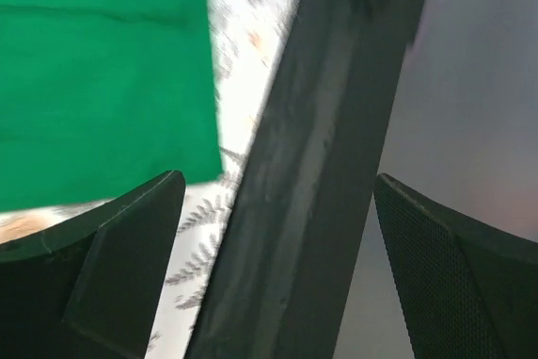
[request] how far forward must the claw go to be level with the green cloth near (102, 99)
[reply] 0.079 m
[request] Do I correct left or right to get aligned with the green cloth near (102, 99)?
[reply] Left
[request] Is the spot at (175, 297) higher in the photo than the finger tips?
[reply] No
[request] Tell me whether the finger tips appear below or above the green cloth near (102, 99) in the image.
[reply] Below
